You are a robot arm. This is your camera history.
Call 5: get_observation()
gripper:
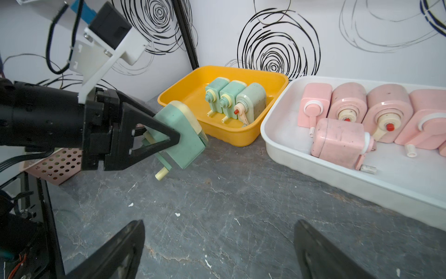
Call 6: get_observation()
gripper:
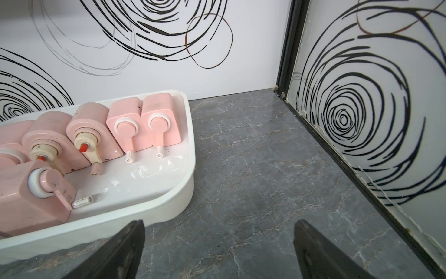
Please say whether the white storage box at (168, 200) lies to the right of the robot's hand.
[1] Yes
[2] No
2
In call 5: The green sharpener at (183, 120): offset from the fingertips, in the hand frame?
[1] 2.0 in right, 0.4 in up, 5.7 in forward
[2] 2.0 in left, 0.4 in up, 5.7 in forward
2
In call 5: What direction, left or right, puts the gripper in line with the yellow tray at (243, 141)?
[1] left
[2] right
2
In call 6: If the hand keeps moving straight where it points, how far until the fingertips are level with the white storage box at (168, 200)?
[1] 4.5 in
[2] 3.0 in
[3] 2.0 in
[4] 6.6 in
3
